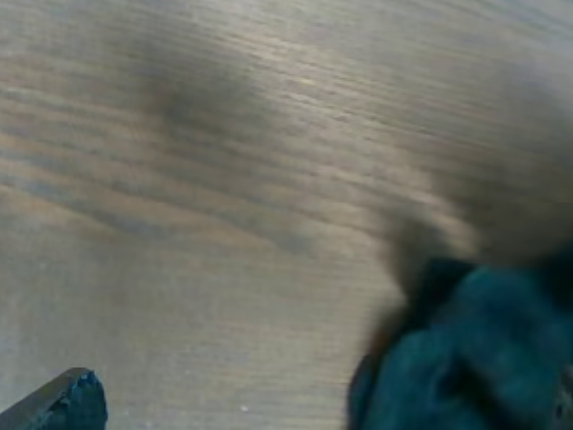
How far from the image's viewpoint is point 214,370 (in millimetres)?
309

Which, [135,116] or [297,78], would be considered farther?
[297,78]

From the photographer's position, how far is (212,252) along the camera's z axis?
0.33 m

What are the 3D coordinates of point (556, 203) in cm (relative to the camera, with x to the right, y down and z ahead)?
(18.4, -0.8, 40.9)

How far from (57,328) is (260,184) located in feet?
0.42

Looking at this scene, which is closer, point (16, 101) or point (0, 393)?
point (0, 393)

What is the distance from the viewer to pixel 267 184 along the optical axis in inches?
13.73

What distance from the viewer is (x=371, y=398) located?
0.33m

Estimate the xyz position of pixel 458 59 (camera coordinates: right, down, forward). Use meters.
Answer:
(0.121, -0.109, 0.423)

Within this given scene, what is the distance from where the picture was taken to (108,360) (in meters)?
0.30

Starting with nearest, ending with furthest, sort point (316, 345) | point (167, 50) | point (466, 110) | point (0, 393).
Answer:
1. point (0, 393)
2. point (316, 345)
3. point (167, 50)
4. point (466, 110)

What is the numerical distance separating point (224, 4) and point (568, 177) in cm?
26.1

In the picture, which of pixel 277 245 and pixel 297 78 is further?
pixel 297 78

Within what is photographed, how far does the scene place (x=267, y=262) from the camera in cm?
33.5

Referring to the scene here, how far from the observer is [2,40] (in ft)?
1.08

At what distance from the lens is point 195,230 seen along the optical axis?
12.91 inches

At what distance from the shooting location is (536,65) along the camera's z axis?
0.45 meters

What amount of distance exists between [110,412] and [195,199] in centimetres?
11.2

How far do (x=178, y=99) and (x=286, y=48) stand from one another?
0.261 ft

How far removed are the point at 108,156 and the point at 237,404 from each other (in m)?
0.14

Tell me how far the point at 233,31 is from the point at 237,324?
0.18 m

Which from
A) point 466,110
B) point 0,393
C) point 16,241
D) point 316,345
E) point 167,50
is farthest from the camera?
point 466,110

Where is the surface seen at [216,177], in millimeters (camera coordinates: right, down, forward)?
(-38, -21, 341)
